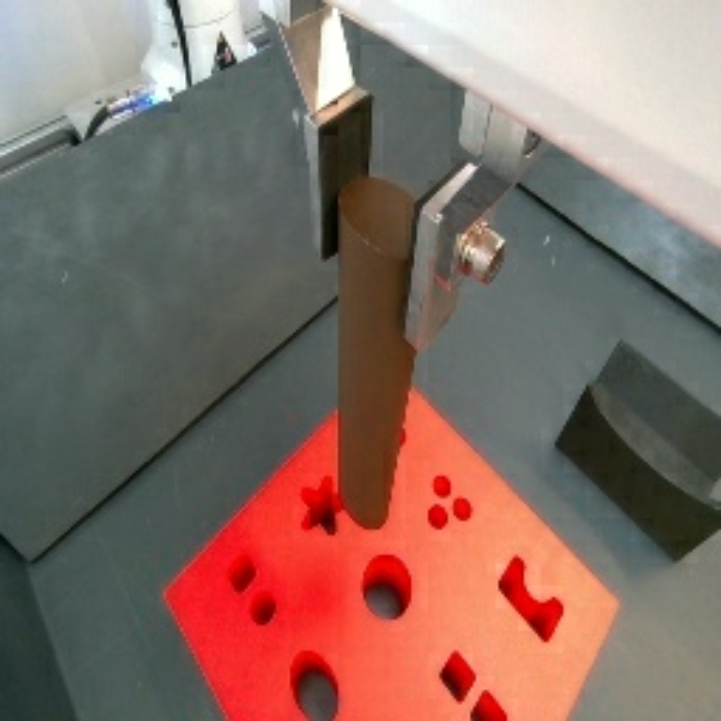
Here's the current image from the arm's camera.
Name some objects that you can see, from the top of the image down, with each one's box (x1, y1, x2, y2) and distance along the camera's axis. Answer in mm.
1. black curved block: [558, 344, 721, 558]; 406 mm
2. red board with holes: [166, 391, 617, 721]; 307 mm

